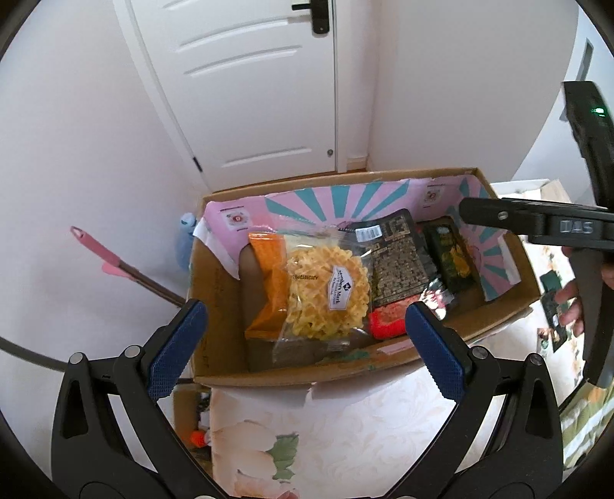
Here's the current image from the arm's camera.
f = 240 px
<question>What's the distance from my viewpoint to the spot at pixel (289, 88)? (in inches)</question>
<answer>about 35.0 inches</answer>
<question>From where this photo was taken, how far away is the spot at pixel (390, 118)? (in inches)</question>
<answer>about 35.1 inches</answer>
<question>Work out which of the spot at pixel (312, 234) and the spot at pixel (426, 278) is closer to the camera.</question>
<answer>the spot at pixel (426, 278)</answer>
<question>Tell me the distance between the camera and the spot at pixel (103, 243). (in inches)</question>
<answer>about 20.3 inches</answer>
<question>Where along the depth axis is the spot at pixel (342, 426), counting from the camera? (in inches)</question>
<answer>about 7.3 inches</answer>
